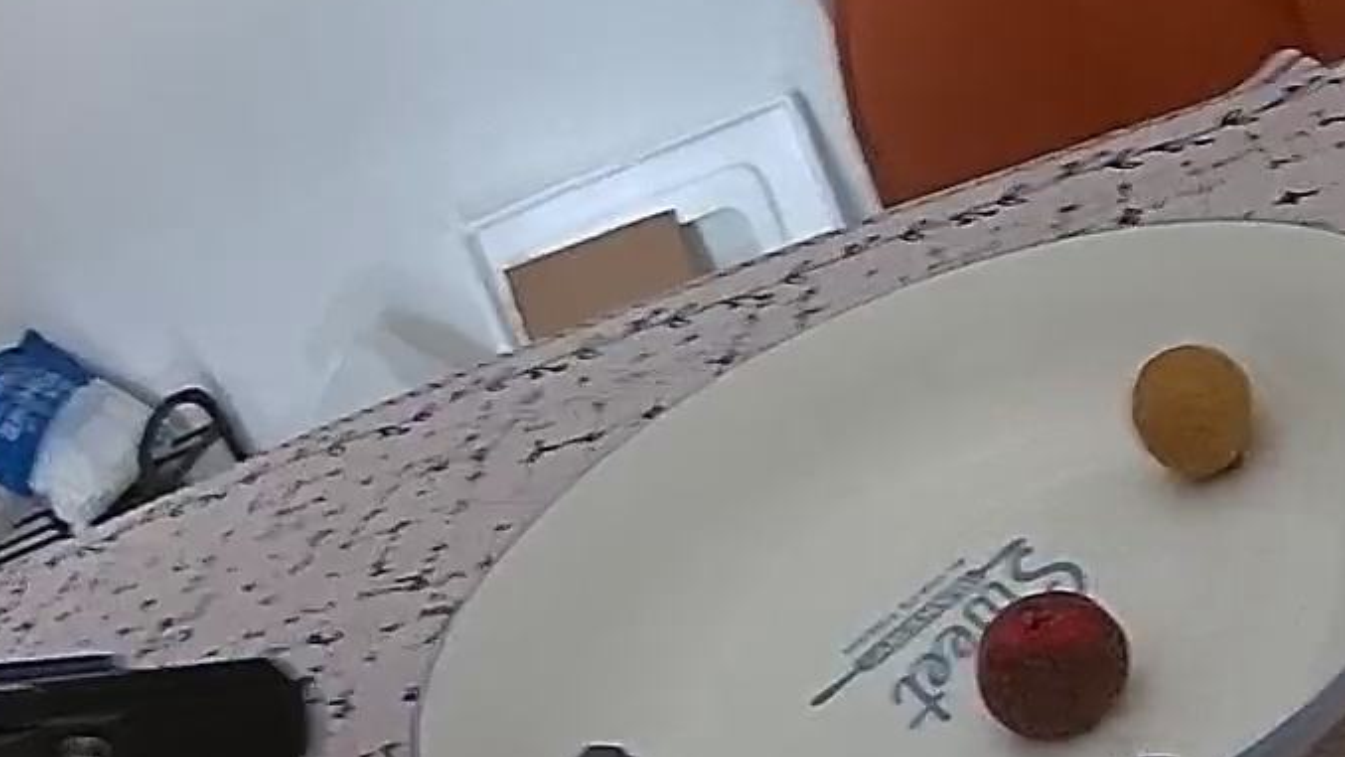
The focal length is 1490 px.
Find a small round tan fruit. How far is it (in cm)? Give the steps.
Location: (1189, 402)
Opposite edges: (1192, 346), (1192, 479)
Size in the image = 479 − 346 = 133 px
True size ≈ 2.6 cm
Distance from the camera = focal length × true size / size in the image = 1490 × 2.6 / 133 = 29.1 cm
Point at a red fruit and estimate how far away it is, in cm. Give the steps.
Location: (1055, 654)
Opposite edges: (976, 666), (1129, 666)
Size in the image = 1129 − 976 = 153 px
True size ≈ 2.5 cm
Distance from the camera = focal length × true size / size in the image = 1490 × 2.5 / 153 = 24.3 cm
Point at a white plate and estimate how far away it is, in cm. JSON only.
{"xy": [757, 601], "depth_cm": 32.0}
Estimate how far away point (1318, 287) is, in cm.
28.9
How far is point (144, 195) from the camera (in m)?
1.866
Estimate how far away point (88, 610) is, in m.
0.525
